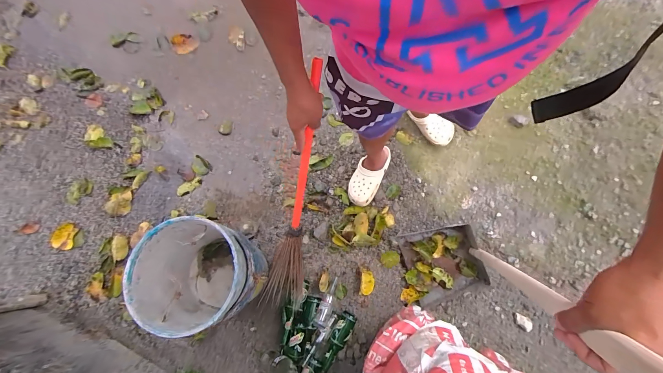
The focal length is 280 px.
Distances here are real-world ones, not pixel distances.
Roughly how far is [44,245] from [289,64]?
5.052ft

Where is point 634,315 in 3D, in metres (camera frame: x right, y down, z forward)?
(0.296, 0.126, 0.276)

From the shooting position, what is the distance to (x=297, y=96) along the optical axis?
0.511m

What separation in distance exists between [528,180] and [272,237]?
3.806 feet

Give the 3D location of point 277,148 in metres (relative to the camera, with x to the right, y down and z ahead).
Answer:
(-0.267, -0.191, 1.407)

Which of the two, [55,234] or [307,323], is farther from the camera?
[55,234]

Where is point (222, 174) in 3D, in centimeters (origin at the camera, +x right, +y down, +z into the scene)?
(-53.3, -6.1, 138.8)

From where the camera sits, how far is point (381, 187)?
129.0 centimetres

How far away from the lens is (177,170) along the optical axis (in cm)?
141.4

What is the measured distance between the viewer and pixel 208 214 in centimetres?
132.3

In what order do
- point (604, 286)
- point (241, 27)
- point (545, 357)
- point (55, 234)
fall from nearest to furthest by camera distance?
point (604, 286) < point (545, 357) < point (55, 234) < point (241, 27)

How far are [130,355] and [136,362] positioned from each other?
0.043 metres

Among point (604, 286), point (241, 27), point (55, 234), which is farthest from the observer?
point (241, 27)

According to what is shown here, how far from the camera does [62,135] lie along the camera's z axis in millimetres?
1452

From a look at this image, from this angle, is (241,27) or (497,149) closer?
(497,149)

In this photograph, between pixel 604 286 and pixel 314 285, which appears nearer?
pixel 604 286

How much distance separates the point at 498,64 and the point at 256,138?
51.03 inches

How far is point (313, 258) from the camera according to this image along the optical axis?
4.127 feet

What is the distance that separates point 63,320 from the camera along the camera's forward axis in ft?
3.790

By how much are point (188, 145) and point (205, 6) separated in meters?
0.870

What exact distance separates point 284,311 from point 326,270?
0.242 m

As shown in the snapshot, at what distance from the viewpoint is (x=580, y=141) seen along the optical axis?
1194 mm

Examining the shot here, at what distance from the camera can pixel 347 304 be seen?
3.941 feet
